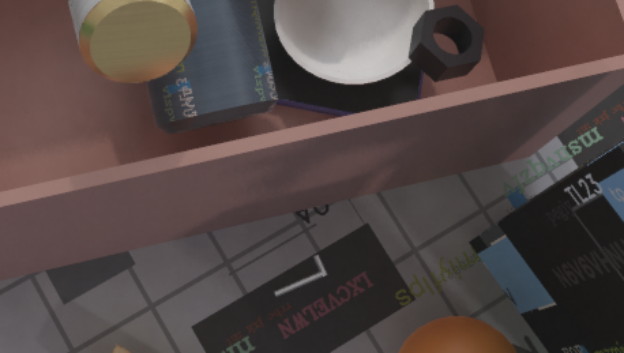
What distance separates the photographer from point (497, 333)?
1.797 feet

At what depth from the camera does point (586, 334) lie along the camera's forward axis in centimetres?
53.9

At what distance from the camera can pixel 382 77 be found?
23.00 inches

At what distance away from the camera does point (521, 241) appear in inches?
21.43

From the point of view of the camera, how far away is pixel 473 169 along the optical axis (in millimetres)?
626

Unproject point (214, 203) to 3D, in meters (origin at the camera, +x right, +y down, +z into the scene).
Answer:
(-0.054, 0.015, 0.520)

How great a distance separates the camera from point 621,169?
1.357 feet

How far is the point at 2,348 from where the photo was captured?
560mm

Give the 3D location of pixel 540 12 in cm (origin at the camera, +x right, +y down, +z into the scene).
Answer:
(13.3, -9.5, 56.0)

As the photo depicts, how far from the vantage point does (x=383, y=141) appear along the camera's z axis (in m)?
0.483

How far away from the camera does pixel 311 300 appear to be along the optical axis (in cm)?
59.2
